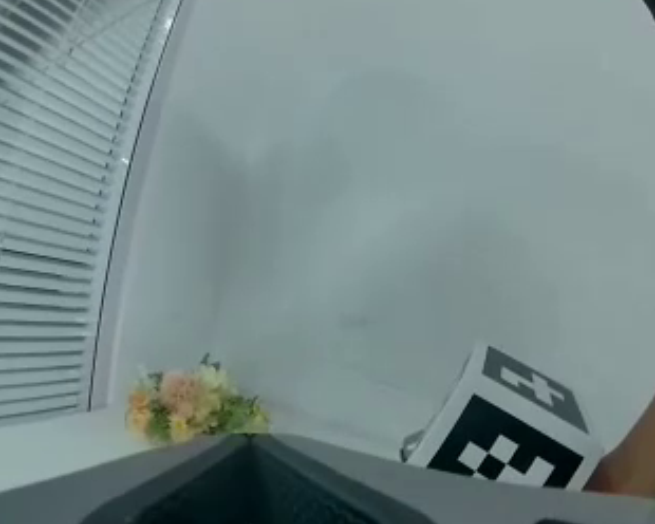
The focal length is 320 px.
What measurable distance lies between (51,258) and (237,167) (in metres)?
0.470

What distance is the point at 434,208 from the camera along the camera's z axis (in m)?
0.601

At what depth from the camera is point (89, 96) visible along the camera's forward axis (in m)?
0.358

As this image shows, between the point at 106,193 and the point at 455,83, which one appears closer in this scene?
the point at 106,193

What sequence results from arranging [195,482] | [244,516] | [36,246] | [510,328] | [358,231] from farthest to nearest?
[358,231]
[510,328]
[36,246]
[244,516]
[195,482]

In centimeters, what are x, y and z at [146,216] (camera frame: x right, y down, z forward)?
(-30.2, -8.1, 47.9)

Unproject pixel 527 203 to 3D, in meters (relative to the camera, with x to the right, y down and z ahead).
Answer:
(0.363, -0.105, 0.551)

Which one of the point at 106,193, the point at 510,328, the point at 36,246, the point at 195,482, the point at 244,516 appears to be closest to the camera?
the point at 195,482

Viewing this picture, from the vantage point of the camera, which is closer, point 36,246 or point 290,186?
point 36,246

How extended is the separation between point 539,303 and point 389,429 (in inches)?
14.00

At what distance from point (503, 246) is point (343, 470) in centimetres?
57.6

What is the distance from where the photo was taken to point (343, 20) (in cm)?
69.7

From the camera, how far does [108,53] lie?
0.372 metres

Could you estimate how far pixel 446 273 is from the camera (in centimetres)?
58.2

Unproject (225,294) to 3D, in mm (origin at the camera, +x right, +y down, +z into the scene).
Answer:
(-236, 76, 709)

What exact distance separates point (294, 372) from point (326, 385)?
7.2 centimetres

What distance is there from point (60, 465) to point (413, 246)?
631mm

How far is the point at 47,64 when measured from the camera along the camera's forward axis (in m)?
0.286

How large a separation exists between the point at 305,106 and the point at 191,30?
0.297 m

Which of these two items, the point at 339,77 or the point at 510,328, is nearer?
the point at 510,328

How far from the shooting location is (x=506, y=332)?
540 millimetres

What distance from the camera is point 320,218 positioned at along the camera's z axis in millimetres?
665

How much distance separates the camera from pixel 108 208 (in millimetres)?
416
